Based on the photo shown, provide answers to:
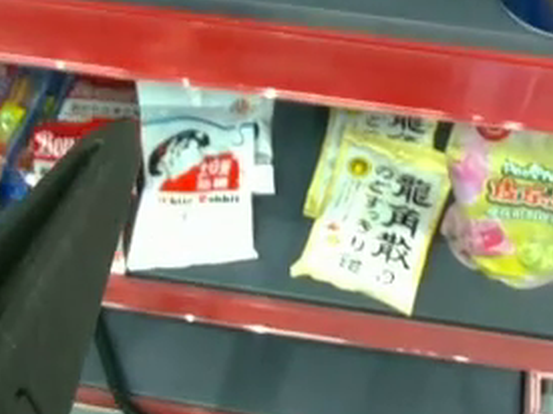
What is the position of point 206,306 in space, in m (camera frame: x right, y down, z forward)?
(-0.074, 0.106, 0.728)

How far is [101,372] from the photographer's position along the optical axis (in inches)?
42.88

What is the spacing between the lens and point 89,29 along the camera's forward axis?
1.144 feet

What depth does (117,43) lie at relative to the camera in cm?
35.2

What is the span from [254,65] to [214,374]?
0.81m

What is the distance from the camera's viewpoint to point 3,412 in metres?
0.08

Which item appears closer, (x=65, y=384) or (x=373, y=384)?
(x=65, y=384)

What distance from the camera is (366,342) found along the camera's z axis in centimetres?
71.5

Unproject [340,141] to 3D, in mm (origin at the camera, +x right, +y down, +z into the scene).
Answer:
(74, -75, 745)

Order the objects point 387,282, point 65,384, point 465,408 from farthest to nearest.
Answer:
point 465,408 > point 387,282 > point 65,384

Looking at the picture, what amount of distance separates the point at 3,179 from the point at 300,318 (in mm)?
369

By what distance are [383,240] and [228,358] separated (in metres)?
0.48

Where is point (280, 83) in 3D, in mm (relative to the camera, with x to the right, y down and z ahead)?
(2, -65, 344)

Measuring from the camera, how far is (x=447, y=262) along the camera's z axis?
695 mm

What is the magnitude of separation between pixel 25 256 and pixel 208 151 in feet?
2.10

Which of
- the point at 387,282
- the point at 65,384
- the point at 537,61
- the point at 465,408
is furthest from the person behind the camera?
the point at 465,408

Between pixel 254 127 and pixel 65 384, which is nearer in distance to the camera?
pixel 65 384

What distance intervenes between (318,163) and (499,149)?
0.24 metres

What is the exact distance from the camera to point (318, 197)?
731mm

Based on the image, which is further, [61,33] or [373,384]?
[373,384]

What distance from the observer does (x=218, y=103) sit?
0.76 meters

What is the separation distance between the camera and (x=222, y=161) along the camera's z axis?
0.72m

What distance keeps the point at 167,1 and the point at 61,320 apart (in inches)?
10.67
